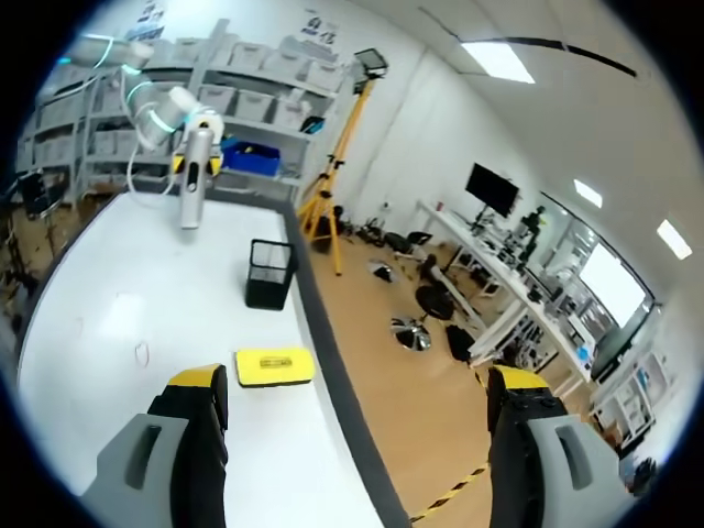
camera range to the eraser at (274, 365):
0.28 meters
distance from camera to the point at (494, 112):
2.56 meters
the point at (407, 83) depth:
2.01 meters
true distance the eraser at (274, 365) to the point at (377, 132):
2.68 meters
farther of the point at (298, 424) and the point at (420, 380):
The point at (420, 380)
depth of the point at (421, 106):
2.25 meters
viewer distance to the point at (358, 265):
2.26 meters
